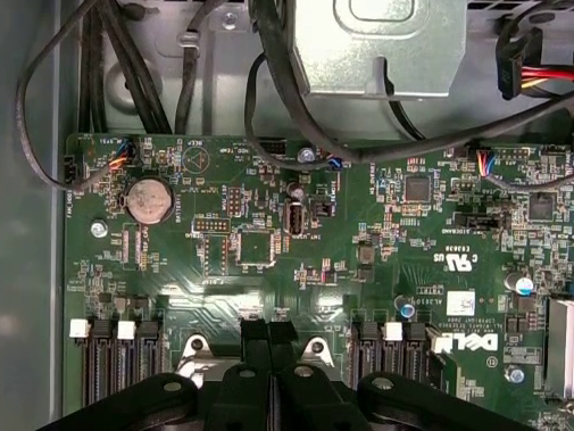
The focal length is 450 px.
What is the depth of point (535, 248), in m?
0.207
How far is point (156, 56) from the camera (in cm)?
22.2
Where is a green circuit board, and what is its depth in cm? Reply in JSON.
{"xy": [419, 231], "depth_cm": 20.7}
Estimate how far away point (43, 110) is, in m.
0.188
